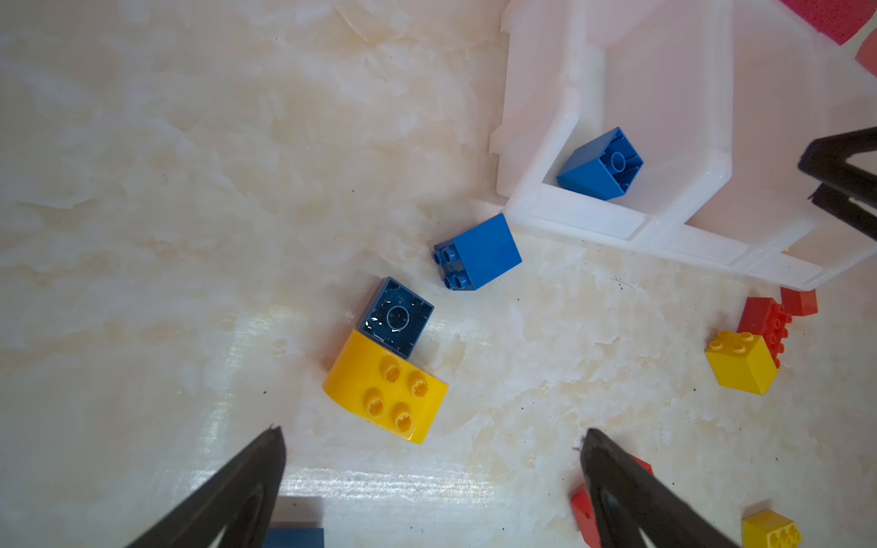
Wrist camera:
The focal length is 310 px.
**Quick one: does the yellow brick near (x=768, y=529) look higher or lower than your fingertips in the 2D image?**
Lower

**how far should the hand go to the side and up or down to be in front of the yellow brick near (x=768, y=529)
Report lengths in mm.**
317 mm right, 246 mm down

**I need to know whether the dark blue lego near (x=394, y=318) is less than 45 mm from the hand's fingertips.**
No

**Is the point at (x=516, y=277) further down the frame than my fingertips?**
No

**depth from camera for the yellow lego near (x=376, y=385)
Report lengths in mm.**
Approx. 152 mm

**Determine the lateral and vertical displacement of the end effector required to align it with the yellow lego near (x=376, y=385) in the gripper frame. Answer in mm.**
26 mm left, 29 mm down

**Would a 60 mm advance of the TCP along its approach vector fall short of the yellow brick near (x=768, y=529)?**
Yes

